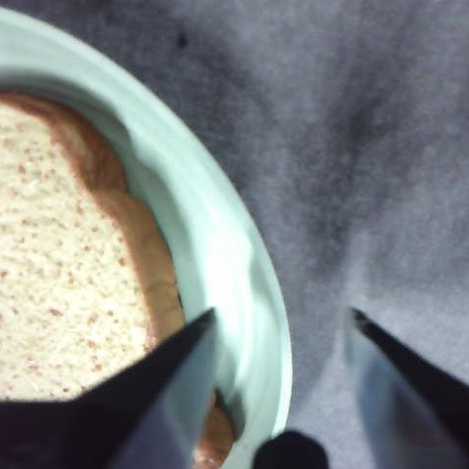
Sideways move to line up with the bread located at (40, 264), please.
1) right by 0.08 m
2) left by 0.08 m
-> 2)
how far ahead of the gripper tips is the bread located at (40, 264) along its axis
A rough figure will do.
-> 0.02 m
